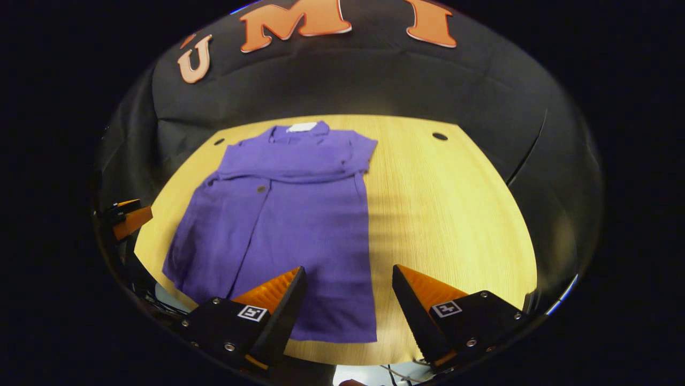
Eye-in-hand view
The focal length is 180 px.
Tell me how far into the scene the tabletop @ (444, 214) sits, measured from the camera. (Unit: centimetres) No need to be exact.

The camera is 27 centimeters from the tabletop @ (444, 214).

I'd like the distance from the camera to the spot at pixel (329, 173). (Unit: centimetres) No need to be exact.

The camera is 34 centimeters from the spot at pixel (329, 173).

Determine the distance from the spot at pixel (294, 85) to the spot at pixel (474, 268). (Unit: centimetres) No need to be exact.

~72 centimeters

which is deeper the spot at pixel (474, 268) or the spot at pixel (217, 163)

Probably the spot at pixel (217, 163).

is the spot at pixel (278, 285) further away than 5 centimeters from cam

Yes.

